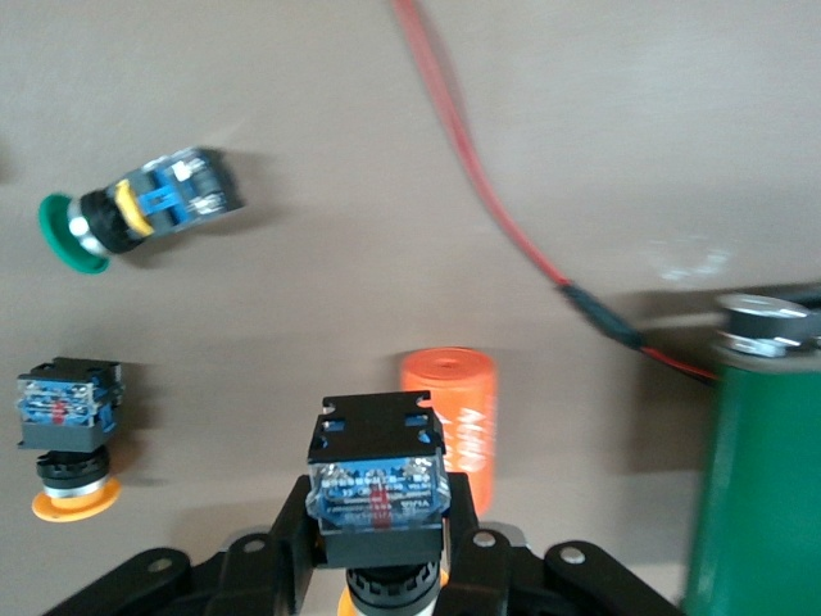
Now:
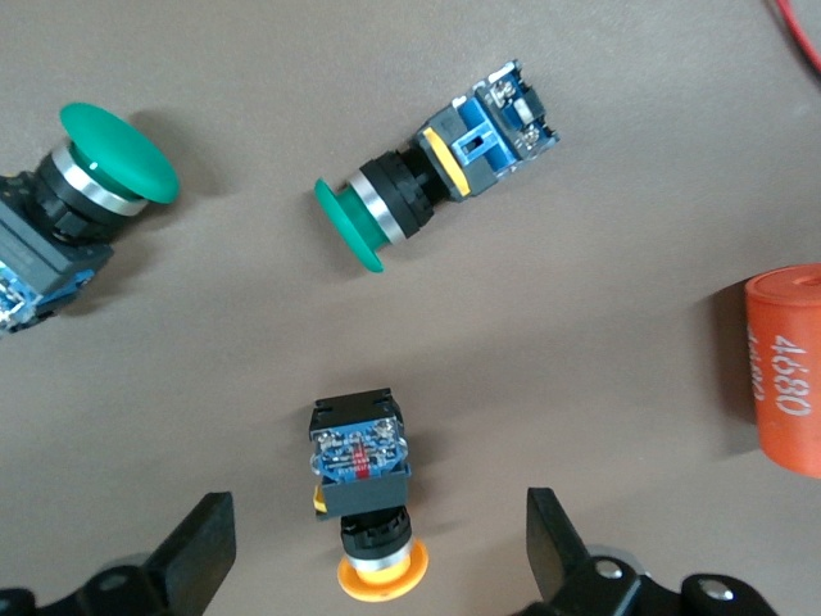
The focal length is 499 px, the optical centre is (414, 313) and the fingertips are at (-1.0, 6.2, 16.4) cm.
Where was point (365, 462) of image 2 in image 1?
[60, 412]
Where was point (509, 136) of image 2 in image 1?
[189, 200]
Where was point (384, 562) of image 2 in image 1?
[67, 492]
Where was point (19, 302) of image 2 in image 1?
out of view
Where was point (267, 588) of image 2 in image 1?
out of view
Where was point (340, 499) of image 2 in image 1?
[36, 436]
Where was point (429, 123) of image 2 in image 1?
[125, 178]
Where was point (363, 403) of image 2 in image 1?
[78, 368]
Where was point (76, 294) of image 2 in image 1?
out of view
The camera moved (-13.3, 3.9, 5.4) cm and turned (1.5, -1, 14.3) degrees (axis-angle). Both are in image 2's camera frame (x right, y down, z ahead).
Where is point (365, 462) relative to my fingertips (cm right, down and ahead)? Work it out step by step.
Match in image 1: (60, 412)
Lens distortion: small
Corrected for the turn = (60, 412) rotated by (-1.5, 1, -14.3) degrees = (107, 507)
Shift in x = 107 - 365 = -258 px
Pixels from centre = 107 - 414 = -307 px
Depth = (focal length * move right - pixels from centre * move ahead) / shift = (499 * (-13.3) - (-307) * 5.4) / (-258) = (-6636.7 - (-1657.8)) / (-258) = -4978.9 / (-258) = 19.3 cm
Right of the camera = (x - centre x) * depth / focal length = (365 - 414) * 19.3 / 499 = -1.9 cm
Down from the camera = (y - centre y) * depth / focal length = (462 - 313) * 19.3 / 499 = 5.8 cm
Offset = (right, down, depth) - fingertips = (-1.9, 5.8, 19.3) - (-1.0, 6.2, 16.4) = (-0.9, -0.4, 2.9) cm
Between the fingers? no
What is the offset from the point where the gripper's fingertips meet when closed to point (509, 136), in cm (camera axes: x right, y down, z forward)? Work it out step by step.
Match in image 1: (189, 200)
Lens distortion: small
Corrected for the turn = (189, 200) rotated by (-1.5, 1, -14.3) degrees = (181, 272)
Shift in x = 181 - 509 = -328 px
Pixels from centre = 181 - 414 = -233 px
Depth = (focal length * move right - pixels from centre * move ahead) / shift = (499 * (-13.3) - (-233) * 5.4) / (-328) = (-6636.7 - (-1258.2)) / (-328) = -5378.5 / (-328) = 16.4 cm
Right of the camera = (x - centre x) * depth / focal length = (509 - 414) * 16.4 / 499 = 3.1 cm
Down from the camera = (y - centre y) * depth / focal length = (136 - 313) * 16.4 / 499 = -5.8 cm
Offset = (right, down, depth) - fingertips = (3.1, -5.8, 16.4) - (-1.0, 6.2, 16.4) = (4.1, -12.0, 0.0) cm
Between the fingers? no
